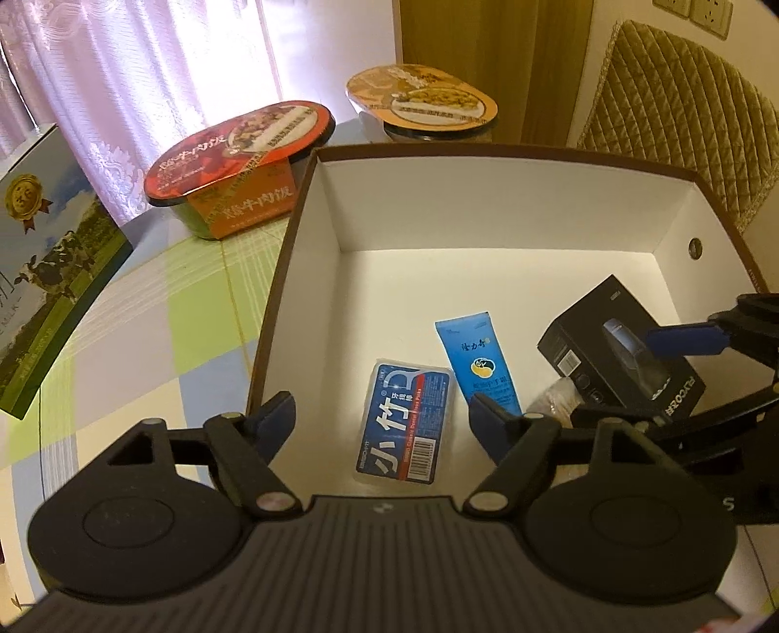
If a person carried the blue floss pick case @ [407, 427] to the orange-lidded bowl @ [422, 103], would they be moving it farther from the camera or closer to the camera?
farther

With the camera as the reference point, is the orange-lidded bowl @ [422, 103] closer or farther than the black carton @ [619, 350]?
farther

Is the blue floss pick case @ [407, 427] less broad than 10 centimetres? Answer yes or no.
yes

From the red-lidded meal bowl @ [233, 159], which vertical direction in the image leads to the blue floss pick case @ [407, 427]? Say up or down.
down

I need the orange-lidded bowl @ [422, 103] at the black carton @ [619, 350]. Do I move it left or right in the picture?
right

Does the red-lidded meal bowl @ [233, 159] have to move left or right to be centred horizontally in the picture?
right

Looking at this image, is the red-lidded meal bowl @ [233, 159] placed to the right or the left of the blue floss pick case @ [407, 427]?
left

Which direction, right or left, gets the black carton @ [619, 350] over to the blue tube?
left

